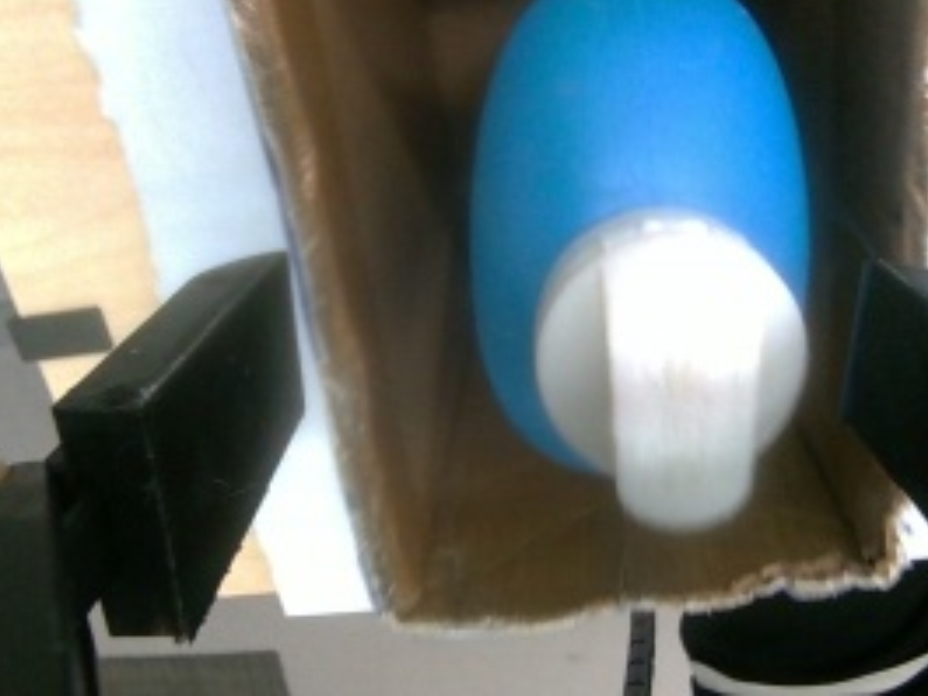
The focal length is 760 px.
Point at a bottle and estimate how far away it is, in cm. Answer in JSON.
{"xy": [639, 187], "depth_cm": 9.8}
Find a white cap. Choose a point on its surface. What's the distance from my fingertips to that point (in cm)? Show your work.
Where the fingertips would meet: at (566, 320), depth ≈ 11.2 cm
White cap: at (670, 351), depth ≈ 8.3 cm
Forward = object depth - fingertip depth = 8.3 - 11.2 = -2.9 cm
Right of the fingertips ≈ 0.9 cm
Down from the fingertips ≈ 0.2 cm
Straight-line distance = sqrt(forward^2 + right^2 + down^2) = sqrt((-2.9)^2 + 0.9^2 + 0.2^2) = 3.0 cm
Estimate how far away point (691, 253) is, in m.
0.08
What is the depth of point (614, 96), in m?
0.10
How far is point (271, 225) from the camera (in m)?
0.30
